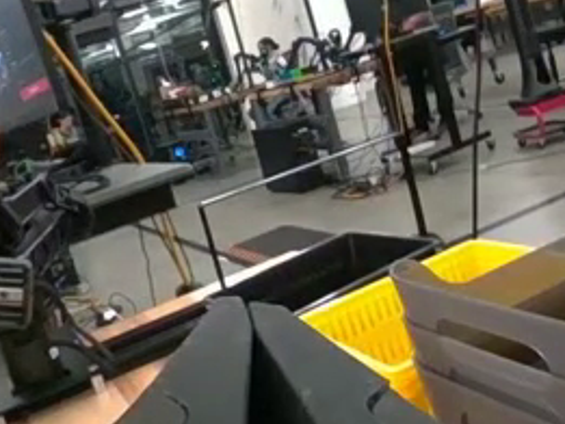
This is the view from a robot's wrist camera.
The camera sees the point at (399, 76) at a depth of 168.3 inches.
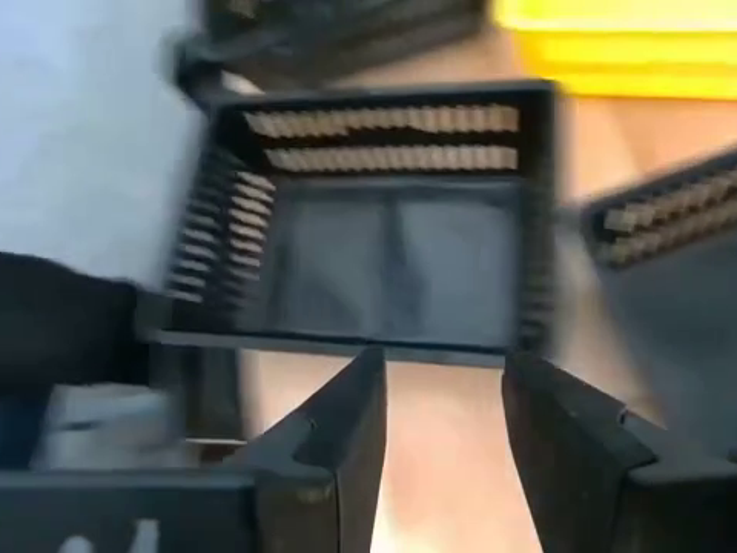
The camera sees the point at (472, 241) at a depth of 8.6 inches.
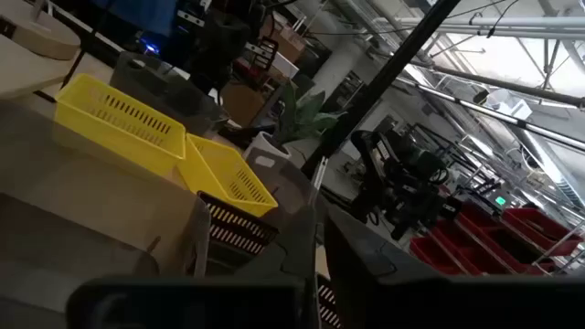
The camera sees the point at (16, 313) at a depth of 7.7 inches.
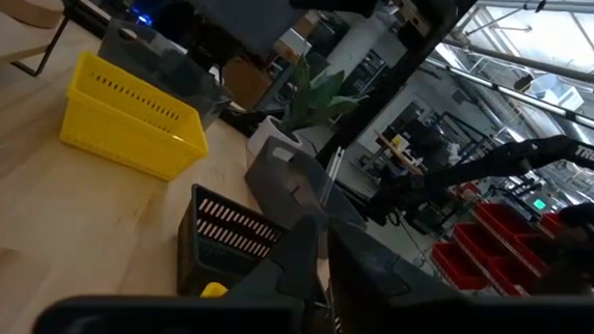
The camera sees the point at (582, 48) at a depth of 129.1 inches.
